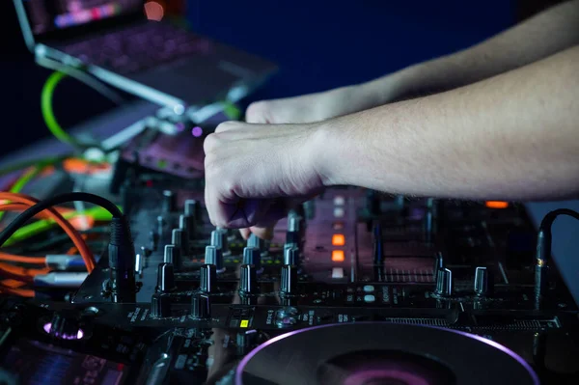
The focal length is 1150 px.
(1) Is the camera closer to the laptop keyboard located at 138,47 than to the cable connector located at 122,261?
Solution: No
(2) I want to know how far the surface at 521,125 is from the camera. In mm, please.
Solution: 743 mm
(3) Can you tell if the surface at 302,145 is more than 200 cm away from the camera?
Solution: No
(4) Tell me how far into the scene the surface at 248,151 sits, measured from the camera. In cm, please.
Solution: 94.1 cm
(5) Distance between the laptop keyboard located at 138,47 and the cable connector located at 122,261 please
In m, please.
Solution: 0.767 m
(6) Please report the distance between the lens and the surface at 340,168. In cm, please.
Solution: 86.2 cm
